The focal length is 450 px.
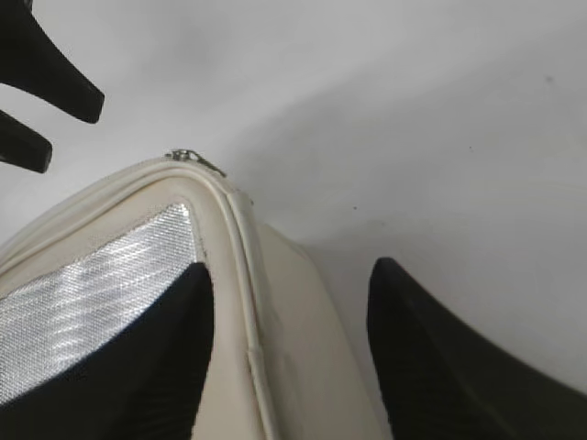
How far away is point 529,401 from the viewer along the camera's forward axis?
0.062 metres

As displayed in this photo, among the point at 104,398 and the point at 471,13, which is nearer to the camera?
the point at 104,398

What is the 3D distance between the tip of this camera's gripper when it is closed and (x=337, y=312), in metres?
0.149

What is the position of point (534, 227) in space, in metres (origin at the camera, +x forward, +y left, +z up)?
(0.247, -0.130, -0.013)

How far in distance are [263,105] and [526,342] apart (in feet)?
0.756

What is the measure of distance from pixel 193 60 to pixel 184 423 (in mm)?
339

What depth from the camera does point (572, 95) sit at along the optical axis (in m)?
0.265

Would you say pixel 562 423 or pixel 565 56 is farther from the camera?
pixel 565 56

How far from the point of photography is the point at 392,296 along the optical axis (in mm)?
97

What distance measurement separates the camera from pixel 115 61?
417 millimetres

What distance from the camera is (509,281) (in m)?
0.242

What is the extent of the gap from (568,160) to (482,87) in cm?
6.9

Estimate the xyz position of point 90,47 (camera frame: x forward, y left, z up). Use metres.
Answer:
(0.437, 0.198, 0.151)

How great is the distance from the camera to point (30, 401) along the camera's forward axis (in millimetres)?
64

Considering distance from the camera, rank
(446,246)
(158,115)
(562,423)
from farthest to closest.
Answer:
(158,115), (446,246), (562,423)

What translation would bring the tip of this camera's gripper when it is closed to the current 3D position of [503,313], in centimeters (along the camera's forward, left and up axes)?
(11.7, -11.0, -3.2)

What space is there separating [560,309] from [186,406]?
0.677ft

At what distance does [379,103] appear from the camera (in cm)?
30.9

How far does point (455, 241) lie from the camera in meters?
0.260

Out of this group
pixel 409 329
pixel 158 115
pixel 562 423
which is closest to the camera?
pixel 562 423

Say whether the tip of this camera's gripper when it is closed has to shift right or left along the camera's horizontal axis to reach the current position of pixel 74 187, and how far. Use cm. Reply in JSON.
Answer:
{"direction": "left", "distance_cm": 18.2}

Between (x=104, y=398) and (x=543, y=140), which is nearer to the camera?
(x=104, y=398)

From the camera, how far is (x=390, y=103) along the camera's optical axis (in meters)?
0.306

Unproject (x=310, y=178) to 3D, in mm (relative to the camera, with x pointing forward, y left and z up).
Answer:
(305, -10, 17)

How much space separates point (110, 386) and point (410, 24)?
31.8 cm

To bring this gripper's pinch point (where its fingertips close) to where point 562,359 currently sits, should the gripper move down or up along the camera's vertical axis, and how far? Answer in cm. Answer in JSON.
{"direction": "down", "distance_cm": 5.2}
